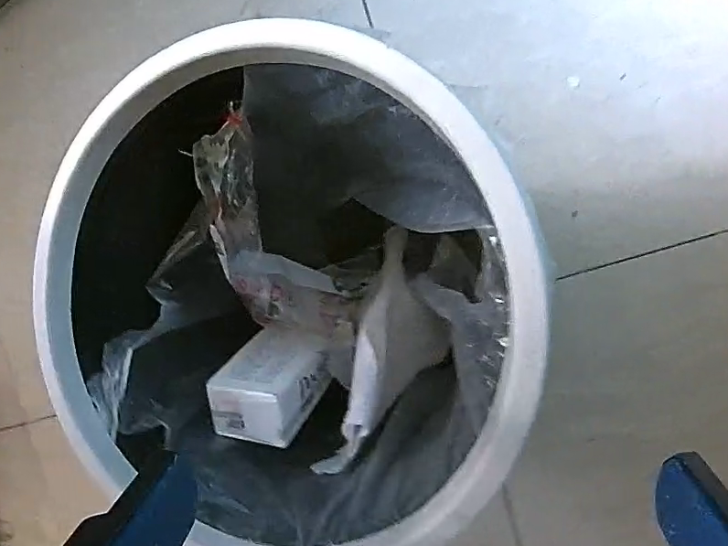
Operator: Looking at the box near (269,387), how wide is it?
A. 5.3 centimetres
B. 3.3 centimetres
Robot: A.
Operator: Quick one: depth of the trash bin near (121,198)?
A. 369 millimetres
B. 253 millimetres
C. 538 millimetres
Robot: B.
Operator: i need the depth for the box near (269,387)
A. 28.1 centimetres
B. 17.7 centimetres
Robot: A.
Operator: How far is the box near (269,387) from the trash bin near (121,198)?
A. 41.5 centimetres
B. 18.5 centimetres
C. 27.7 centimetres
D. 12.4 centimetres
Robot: D.
